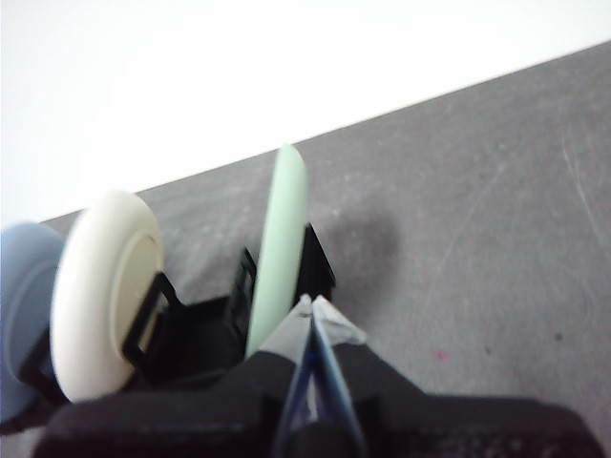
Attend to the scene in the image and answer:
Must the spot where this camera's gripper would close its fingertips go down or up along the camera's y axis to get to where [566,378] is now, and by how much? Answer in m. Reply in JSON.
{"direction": "down", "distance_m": 0.081}

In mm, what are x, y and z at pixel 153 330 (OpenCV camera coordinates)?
(-171, 110, 461)

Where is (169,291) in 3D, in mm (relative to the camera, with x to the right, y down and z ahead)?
(-160, 71, 479)

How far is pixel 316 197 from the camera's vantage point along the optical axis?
0.627 meters

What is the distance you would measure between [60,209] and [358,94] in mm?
680

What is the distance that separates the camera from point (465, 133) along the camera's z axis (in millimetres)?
620

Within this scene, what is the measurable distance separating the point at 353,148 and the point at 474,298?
0.383m

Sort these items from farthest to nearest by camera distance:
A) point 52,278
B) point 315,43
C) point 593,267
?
point 315,43 → point 52,278 → point 593,267

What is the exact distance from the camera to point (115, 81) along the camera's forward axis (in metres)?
0.772

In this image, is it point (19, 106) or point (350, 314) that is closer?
point (350, 314)

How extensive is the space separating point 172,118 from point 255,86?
17.3 centimetres

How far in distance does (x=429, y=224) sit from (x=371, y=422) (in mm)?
444

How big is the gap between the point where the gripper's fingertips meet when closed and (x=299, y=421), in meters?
0.038

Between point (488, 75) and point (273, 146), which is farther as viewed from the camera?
point (273, 146)

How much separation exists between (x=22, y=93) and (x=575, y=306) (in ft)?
3.012

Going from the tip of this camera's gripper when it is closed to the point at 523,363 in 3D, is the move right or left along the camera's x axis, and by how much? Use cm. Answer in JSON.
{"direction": "right", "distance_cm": 15.9}

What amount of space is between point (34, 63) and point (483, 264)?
0.805 m

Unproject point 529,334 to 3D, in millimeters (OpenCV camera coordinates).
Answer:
(171, 85, 343)

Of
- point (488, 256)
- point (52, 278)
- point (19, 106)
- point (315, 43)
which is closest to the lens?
point (488, 256)

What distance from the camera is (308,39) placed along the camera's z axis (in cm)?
71.5

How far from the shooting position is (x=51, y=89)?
78.3cm

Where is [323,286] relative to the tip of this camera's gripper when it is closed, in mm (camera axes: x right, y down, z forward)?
(10, 33, 290)

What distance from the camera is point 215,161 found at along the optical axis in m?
0.853

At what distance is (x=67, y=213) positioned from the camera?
943 millimetres

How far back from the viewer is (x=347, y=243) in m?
0.517

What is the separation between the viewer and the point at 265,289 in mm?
288

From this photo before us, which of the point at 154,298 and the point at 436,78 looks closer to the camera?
the point at 154,298
